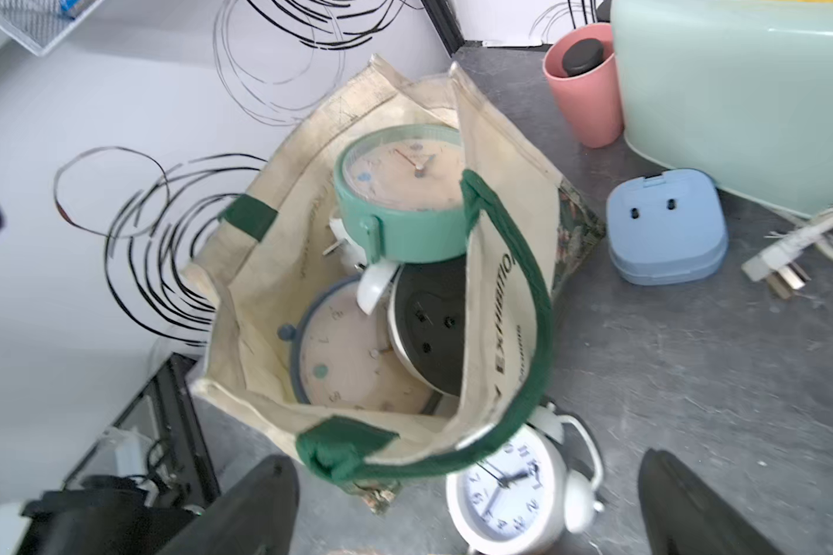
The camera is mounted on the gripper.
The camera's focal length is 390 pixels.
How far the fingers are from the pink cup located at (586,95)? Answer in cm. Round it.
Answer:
I'd put it at 38 centimetres.
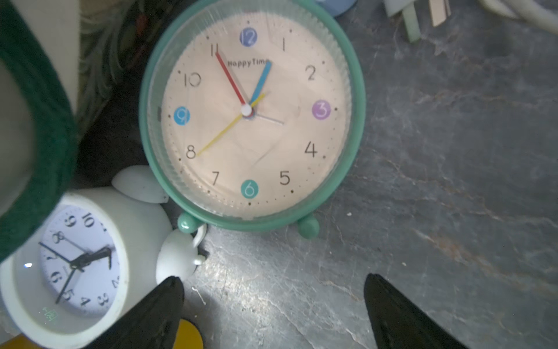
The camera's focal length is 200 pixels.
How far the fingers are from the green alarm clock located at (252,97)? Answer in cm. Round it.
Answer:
I'd put it at 9 centimetres.
